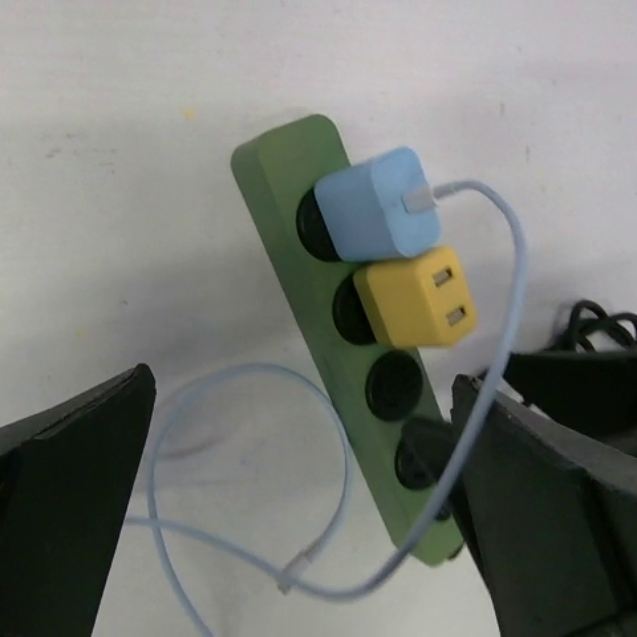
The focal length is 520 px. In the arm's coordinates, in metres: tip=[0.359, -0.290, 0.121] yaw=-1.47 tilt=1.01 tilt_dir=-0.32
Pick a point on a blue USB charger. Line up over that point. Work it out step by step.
Blue USB charger: pixel (370, 205)
Going straight down, the gripper lands at: (183, 360)
Offset right in the picture ≈ 0.054 m
Offset up in the picture ≈ 0.066 m
Picture right, in the arm's axes = (cos(yaw), sin(yaw)) = (cos(-1.47), sin(-1.47)) = (0.101, -0.995)
Picture up, in the arm's axes = (-sin(yaw), cos(yaw)) = (0.995, 0.101)
Move = offset right × picture right + offset up × picture up = 0.054 × (0.101, -0.995) + 0.066 × (0.995, 0.101) = (0.071, -0.047) m
Goal = tip + move = (0.359, -0.290) + (0.071, -0.047) = (0.430, -0.337) m
Distance to move = √(0.071² + (-0.047)²) = 0.085 m
Lined up before the move (within 0.02 m)? 0.085 ≥ 0.02, so no
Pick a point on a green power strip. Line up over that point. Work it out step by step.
Green power strip: pixel (278, 186)
Going straight down, the gripper lands at: (183, 360)
Offset right in the picture ≈ 0.031 m
Offset up in the picture ≈ 0.078 m
Picture right, in the arm's axes = (cos(yaw), sin(yaw)) = (cos(-1.47), sin(-1.47)) = (0.101, -0.995)
Picture up, in the arm's axes = (-sin(yaw), cos(yaw)) = (0.995, 0.101)
Move = offset right × picture right + offset up × picture up = 0.031 × (0.101, -0.995) + 0.078 × (0.995, 0.101) = (0.081, -0.023) m
Goal = tip + move = (0.359, -0.290) + (0.081, -0.023) = (0.440, -0.313) m
Distance to move = √(0.081² + (-0.023)²) = 0.084 m
Lined up before the move (within 0.02 m)? 0.084 ≥ 0.02, so no
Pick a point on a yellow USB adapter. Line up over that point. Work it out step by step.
Yellow USB adapter: pixel (410, 303)
Going straight down, the gripper lands at: (183, 360)
Offset right in the picture ≈ 0.074 m
Offset up in the picture ≈ 0.027 m
Picture right, in the arm's axes = (cos(yaw), sin(yaw)) = (cos(-1.47), sin(-1.47)) = (0.101, -0.995)
Picture up, in the arm's axes = (-sin(yaw), cos(yaw)) = (0.995, 0.101)
Move = offset right × picture right + offset up × picture up = 0.074 × (0.101, -0.995) + 0.027 × (0.995, 0.101) = (0.034, -0.071) m
Goal = tip + move = (0.359, -0.290) + (0.034, -0.071) = (0.393, -0.361) m
Distance to move = √(0.034² + (-0.071)²) = 0.079 m
Lined up before the move (within 0.02 m)? 0.079 ≥ 0.02, so no
